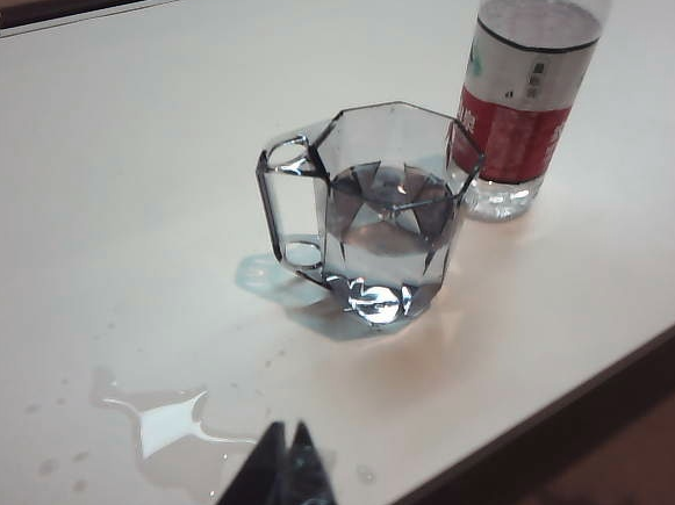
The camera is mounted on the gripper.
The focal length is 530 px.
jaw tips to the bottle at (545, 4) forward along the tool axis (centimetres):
22.1
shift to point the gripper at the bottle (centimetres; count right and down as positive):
(+10.9, -5.1)
